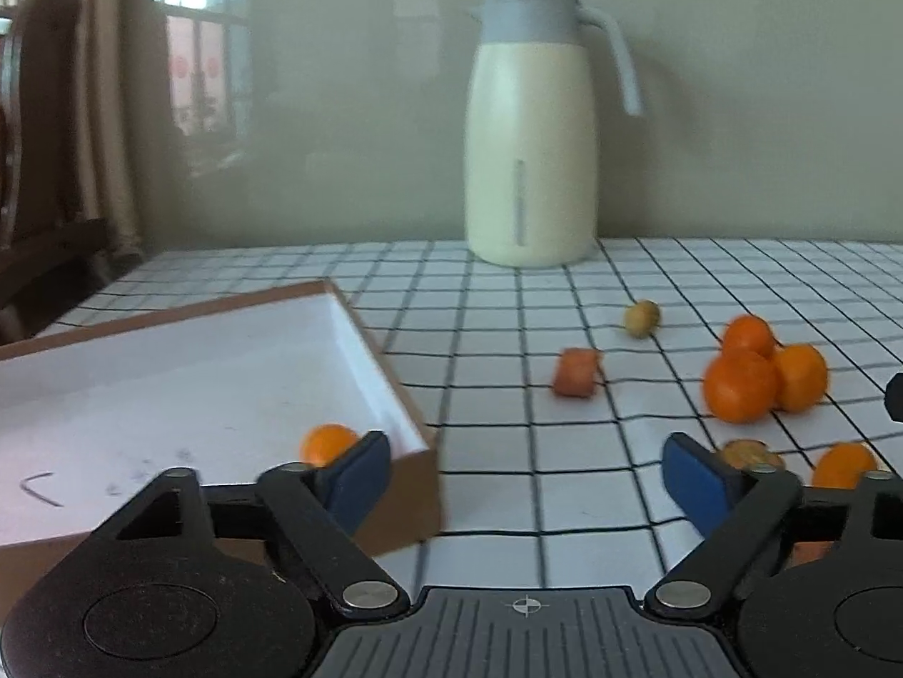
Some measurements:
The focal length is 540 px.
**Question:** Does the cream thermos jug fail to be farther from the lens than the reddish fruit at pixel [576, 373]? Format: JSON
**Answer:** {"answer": "no"}

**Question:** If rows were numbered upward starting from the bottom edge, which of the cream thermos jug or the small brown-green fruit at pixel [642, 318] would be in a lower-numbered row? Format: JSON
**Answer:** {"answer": "the small brown-green fruit"}

